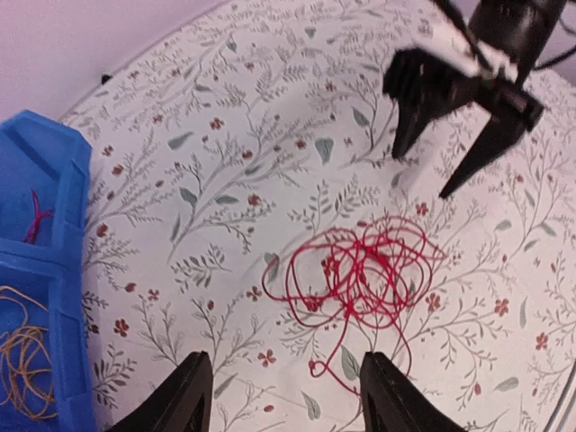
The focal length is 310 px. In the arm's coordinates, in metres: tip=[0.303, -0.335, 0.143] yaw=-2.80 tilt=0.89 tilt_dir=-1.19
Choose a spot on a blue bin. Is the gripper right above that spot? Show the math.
Blue bin: pixel (63, 225)
Going straight down, the gripper lands at: (294, 355)
Gap right in the image ~ -0.206 m
Gap up in the image ~ 0.092 m
Image right, in the arm's axes = (cos(yaw), sin(yaw)) = (cos(-2.80), sin(-2.80)) = (-0.942, -0.335)
Image up, in the arm's axes = (-sin(yaw), cos(yaw)) = (0.335, -0.942)
Move = gap right * image right + gap up * image up = -0.206 * (-0.942, -0.335) + 0.092 * (0.335, -0.942) = (0.225, -0.018) m
Target = tip + move = (0.303, -0.335) + (0.225, -0.018) = (0.528, -0.353) m
Distance to move = sqrt(0.225**2 + (-0.018)**2) = 0.226 m
Lined up (within 0.02 m)? 0.226 >= 0.02, so no
